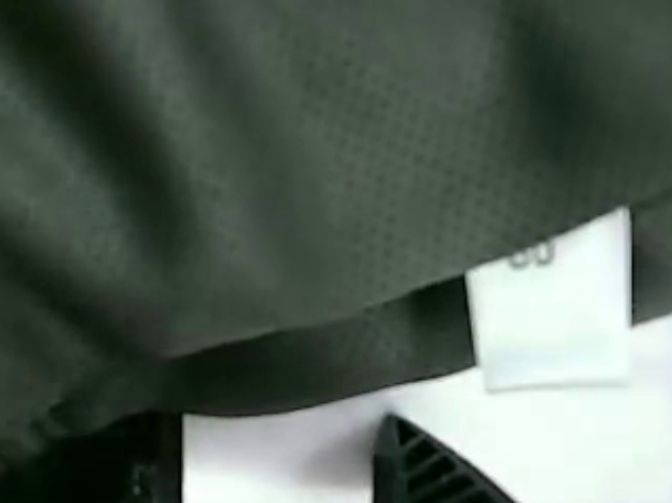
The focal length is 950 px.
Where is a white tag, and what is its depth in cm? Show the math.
Position in the image: (552, 303)
Endpoints: (471, 304), (631, 296)
Size in pixels = √((631 - 471)² + (304 - 296)²) = 160 px
True size ≈ 1.8 cm
Distance = focal length · true size / size in pixels = 950 · 1.8 / 160 = 10.7 cm
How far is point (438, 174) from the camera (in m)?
0.101
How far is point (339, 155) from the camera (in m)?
0.100
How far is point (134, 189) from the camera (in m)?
0.101
